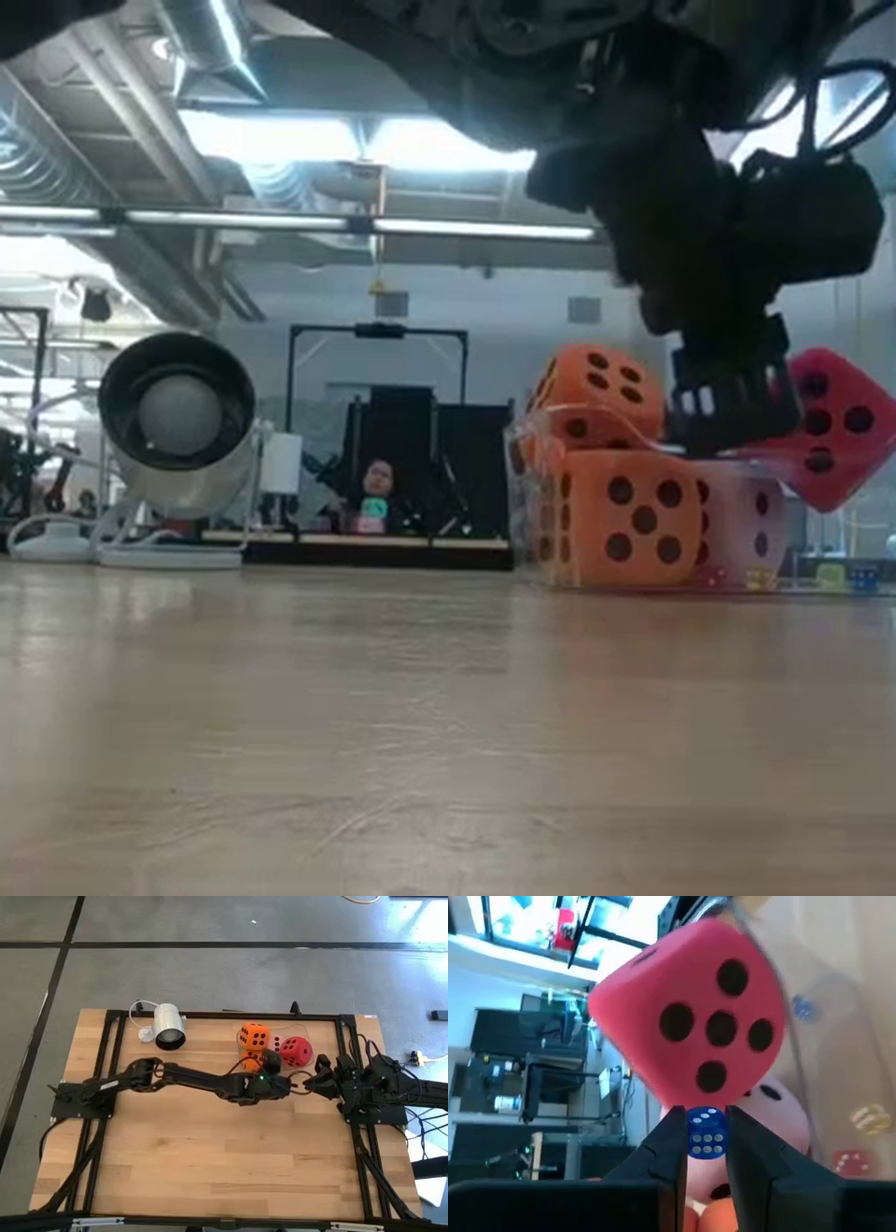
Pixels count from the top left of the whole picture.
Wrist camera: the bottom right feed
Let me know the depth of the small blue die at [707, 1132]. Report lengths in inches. Roughly 4 in from the viewpoint.
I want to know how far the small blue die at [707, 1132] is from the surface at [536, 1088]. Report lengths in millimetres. Best guess: 3404 mm.
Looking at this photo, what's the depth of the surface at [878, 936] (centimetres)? The depth is 19 cm.
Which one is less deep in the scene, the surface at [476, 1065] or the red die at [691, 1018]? Going with the red die at [691, 1018].
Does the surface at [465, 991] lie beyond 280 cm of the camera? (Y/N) Y
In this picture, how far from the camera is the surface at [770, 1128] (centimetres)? About 19 cm from the camera.
